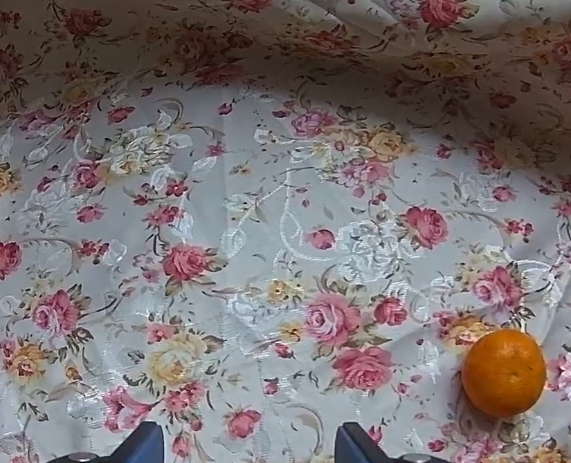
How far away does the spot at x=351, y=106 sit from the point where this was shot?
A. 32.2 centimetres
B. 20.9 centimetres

A

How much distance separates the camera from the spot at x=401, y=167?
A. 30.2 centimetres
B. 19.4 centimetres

A

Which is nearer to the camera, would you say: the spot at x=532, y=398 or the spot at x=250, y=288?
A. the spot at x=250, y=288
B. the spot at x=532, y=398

B

